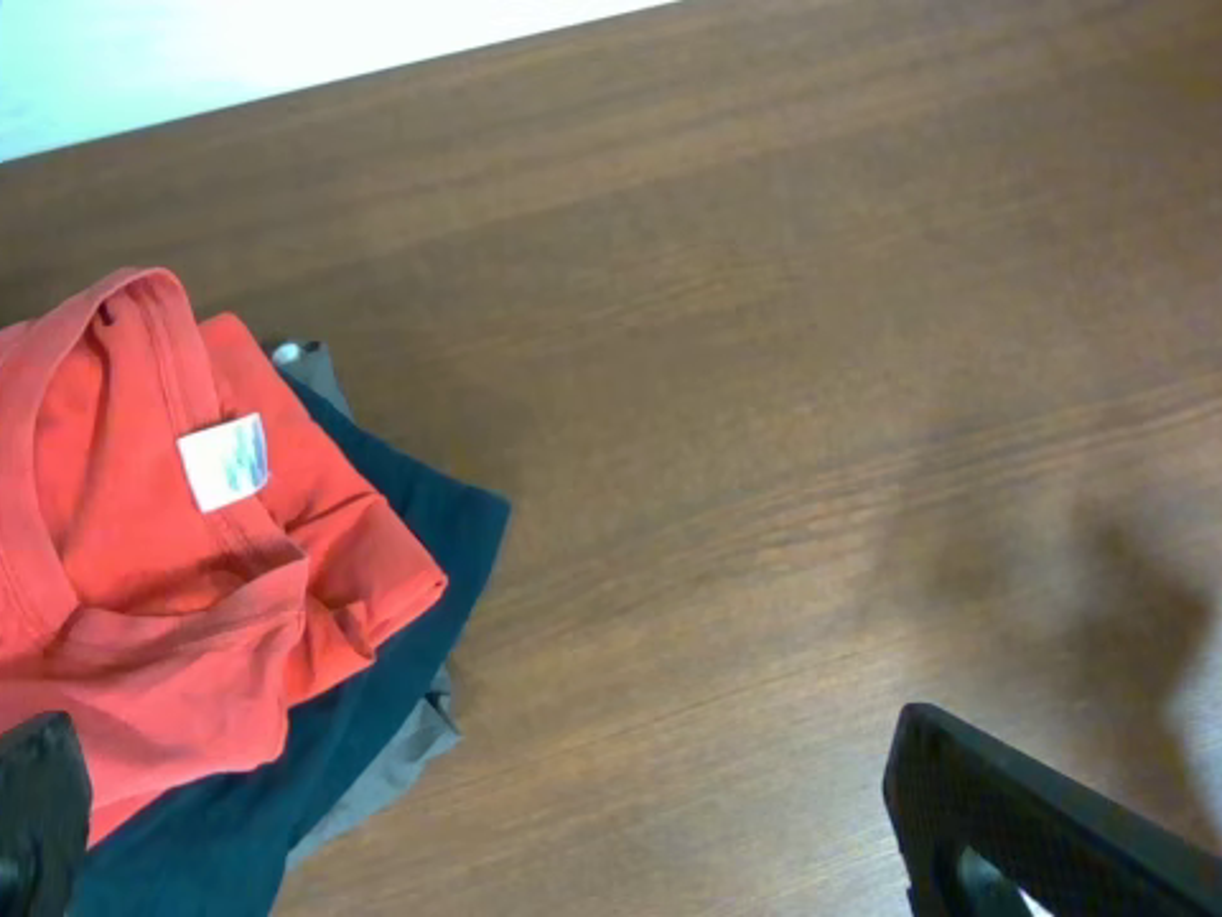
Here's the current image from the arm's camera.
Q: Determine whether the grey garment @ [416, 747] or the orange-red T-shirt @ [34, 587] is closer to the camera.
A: the orange-red T-shirt
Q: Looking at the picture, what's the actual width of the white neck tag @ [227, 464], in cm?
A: roughly 4 cm
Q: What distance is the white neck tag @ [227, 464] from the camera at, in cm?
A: roughly 36 cm
